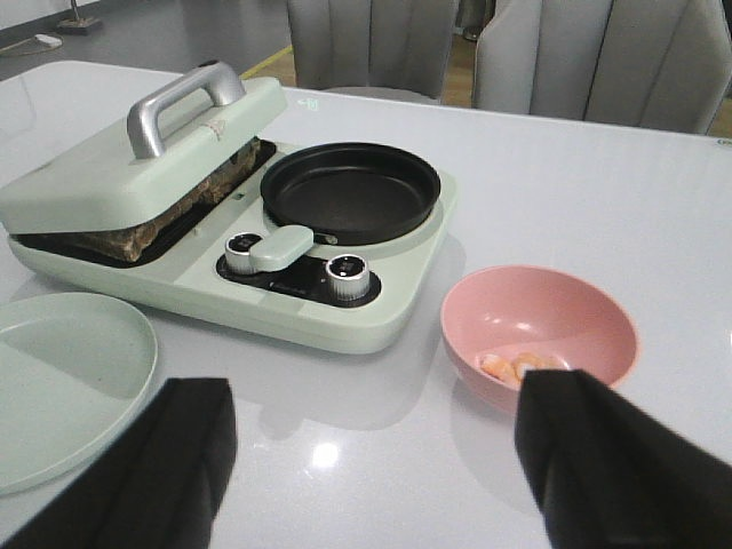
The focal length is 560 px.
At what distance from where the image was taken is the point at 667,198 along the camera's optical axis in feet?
2.105

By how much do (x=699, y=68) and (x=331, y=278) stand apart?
0.972 metres

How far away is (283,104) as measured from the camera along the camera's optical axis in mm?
564

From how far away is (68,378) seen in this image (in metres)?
0.423

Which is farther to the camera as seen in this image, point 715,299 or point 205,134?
point 715,299

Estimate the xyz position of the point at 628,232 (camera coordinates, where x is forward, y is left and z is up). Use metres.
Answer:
(0.586, -0.274, 0.029)

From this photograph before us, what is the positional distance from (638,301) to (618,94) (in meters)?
0.831

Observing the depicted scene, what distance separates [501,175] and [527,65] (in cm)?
62.2

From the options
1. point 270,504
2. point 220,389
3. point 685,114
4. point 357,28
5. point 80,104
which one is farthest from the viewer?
point 357,28

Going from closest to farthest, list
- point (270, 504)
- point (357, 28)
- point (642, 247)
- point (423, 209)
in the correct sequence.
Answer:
1. point (270, 504)
2. point (423, 209)
3. point (642, 247)
4. point (357, 28)

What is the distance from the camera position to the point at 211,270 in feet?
1.433

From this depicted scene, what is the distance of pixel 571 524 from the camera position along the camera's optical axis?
0.082 meters

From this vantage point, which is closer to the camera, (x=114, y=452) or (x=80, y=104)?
(x=114, y=452)

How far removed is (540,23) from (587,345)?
0.964 metres

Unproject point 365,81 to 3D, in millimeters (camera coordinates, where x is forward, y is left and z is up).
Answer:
(1779, -7, 565)

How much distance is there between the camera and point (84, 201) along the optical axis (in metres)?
0.408

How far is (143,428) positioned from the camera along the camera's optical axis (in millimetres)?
86

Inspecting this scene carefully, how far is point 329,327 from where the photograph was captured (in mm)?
394

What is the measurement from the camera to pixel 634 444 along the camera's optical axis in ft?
0.266

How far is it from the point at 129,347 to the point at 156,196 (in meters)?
0.124

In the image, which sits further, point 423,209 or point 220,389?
point 423,209

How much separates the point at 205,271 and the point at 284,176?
14.3 centimetres

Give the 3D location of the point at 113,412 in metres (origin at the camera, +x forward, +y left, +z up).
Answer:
(0.395, 0.174, -0.105)
